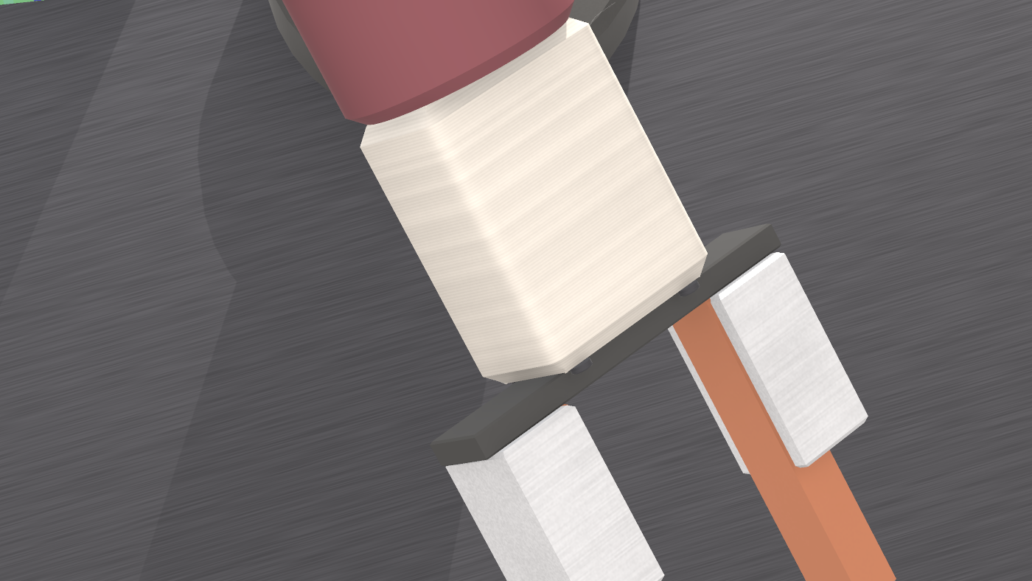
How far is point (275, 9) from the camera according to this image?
4.165 feet

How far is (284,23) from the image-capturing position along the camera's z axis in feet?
4.146

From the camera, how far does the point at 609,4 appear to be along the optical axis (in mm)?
1252

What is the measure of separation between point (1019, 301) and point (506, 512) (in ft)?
1.652

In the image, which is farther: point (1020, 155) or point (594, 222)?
point (1020, 155)

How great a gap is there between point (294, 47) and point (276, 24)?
0.016 metres

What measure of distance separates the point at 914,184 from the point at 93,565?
306mm

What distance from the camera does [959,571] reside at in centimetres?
121.1

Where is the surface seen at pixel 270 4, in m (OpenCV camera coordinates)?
(-0.085, -0.099, 1.280)

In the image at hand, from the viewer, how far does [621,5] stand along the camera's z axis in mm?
1255

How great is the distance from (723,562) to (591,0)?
19.6 cm

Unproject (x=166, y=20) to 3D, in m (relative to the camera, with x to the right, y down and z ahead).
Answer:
(-0.122, -0.094, 1.290)

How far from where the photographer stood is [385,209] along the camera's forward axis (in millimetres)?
1262

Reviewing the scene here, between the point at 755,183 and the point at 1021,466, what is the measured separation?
133 millimetres

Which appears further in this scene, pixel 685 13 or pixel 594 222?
pixel 685 13

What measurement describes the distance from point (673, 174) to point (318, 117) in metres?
0.124

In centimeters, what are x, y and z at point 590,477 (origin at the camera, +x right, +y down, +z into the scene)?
(1.6, 3.9, 77.6)

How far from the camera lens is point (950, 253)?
1253 mm

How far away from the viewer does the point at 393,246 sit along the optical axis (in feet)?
4.123

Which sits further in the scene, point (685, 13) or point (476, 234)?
point (685, 13)

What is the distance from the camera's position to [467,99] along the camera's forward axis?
2.515ft
